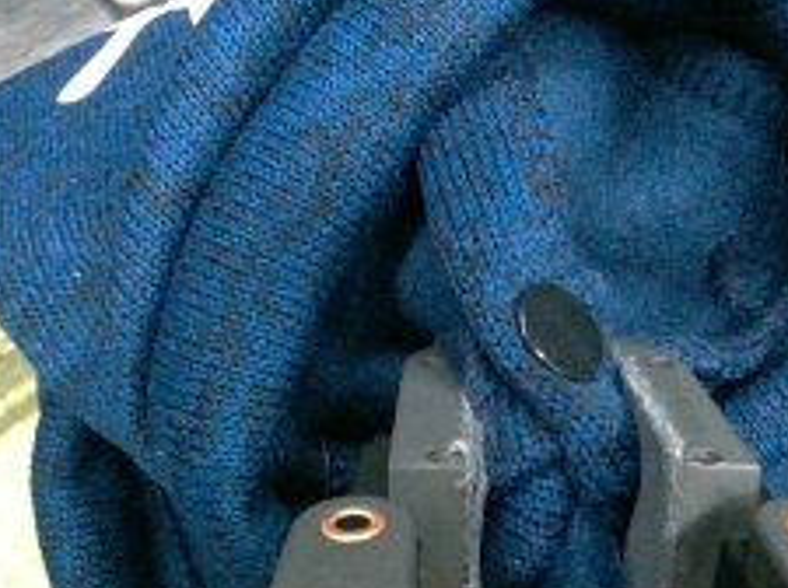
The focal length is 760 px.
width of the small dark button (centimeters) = 1.3
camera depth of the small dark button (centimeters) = 9.2
